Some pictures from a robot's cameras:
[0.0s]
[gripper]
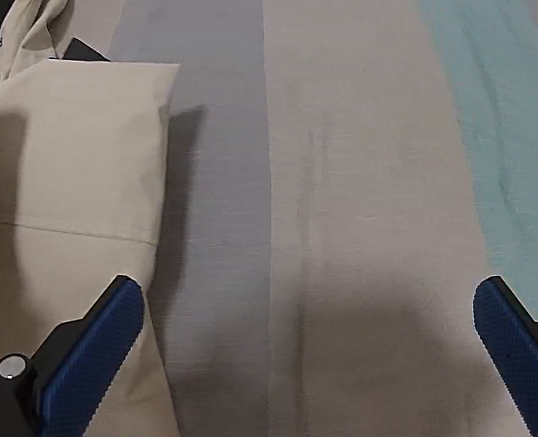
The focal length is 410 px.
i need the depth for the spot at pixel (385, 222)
It's roughly 9.5 in from the lens.
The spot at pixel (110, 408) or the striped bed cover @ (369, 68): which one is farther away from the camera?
The striped bed cover @ (369, 68) sits farther back.
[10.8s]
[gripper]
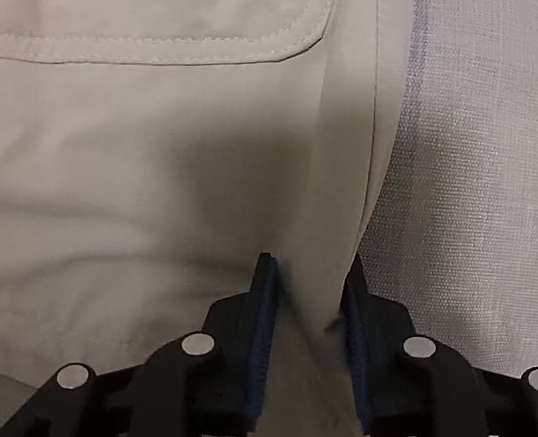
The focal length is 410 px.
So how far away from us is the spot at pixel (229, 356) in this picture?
I'd estimate 3.2 in.
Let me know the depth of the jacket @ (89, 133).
Its depth is about 3.9 in.
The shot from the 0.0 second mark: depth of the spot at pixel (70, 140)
About 8.3 in.
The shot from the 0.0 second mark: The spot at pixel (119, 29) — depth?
The spot at pixel (119, 29) sits about 13.5 in away.
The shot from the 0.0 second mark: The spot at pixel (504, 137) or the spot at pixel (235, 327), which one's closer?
That's the spot at pixel (235, 327).
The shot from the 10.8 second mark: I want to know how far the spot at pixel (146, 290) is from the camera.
About 4.1 in.
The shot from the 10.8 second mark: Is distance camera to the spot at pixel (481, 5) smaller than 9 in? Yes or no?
yes
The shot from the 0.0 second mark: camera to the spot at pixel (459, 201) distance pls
About 9.6 in from the camera.
